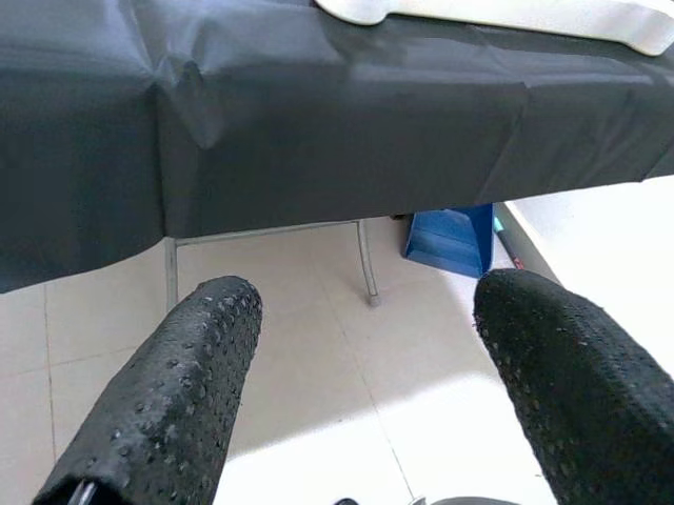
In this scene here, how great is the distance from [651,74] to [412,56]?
251 millimetres

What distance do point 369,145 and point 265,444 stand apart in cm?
68.6

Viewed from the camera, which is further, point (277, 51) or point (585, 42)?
point (585, 42)

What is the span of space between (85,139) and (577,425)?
9.63 inches

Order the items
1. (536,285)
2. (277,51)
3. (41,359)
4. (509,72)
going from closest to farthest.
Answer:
1. (536,285)
2. (277,51)
3. (509,72)
4. (41,359)

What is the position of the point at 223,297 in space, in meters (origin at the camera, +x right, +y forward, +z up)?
(-0.023, 0.083, -0.009)

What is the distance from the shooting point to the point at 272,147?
26.8cm

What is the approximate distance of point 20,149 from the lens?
21.1cm

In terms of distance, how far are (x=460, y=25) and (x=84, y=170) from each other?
29.6cm

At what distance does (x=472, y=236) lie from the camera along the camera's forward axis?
1137mm

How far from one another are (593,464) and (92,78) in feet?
0.80

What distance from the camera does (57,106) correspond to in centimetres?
20.5

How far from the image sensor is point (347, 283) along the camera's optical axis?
1.03m

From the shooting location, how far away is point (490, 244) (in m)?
1.10

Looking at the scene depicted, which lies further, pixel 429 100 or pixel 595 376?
pixel 429 100

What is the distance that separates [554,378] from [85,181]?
0.822 feet

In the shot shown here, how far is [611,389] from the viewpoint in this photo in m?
0.06

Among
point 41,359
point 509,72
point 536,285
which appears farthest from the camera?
point 41,359

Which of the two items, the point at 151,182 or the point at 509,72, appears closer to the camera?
the point at 151,182

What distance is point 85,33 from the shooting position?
216 mm

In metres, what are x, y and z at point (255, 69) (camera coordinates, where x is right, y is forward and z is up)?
(-0.047, 0.236, 0.100)

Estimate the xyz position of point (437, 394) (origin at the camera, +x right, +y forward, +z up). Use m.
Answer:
(0.214, 0.945, -0.317)

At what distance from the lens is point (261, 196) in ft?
0.96
